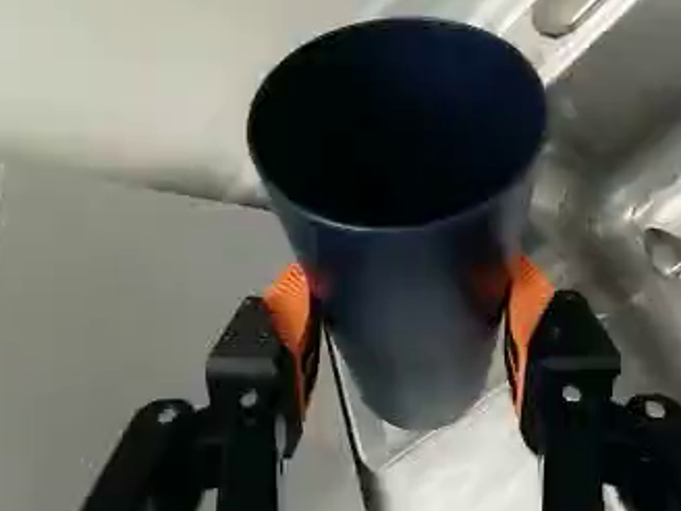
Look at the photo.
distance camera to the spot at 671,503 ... 10.3 cm
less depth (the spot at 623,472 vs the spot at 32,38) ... the spot at 623,472
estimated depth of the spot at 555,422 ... 11.9 cm
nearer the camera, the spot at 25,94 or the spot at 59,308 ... the spot at 59,308
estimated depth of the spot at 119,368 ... 42.1 cm
